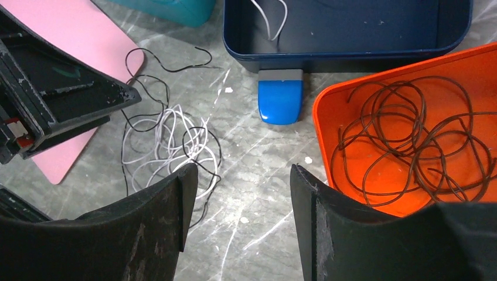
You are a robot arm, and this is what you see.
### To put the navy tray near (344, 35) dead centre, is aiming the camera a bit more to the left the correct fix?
no

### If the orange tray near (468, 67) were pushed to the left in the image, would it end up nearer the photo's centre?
yes

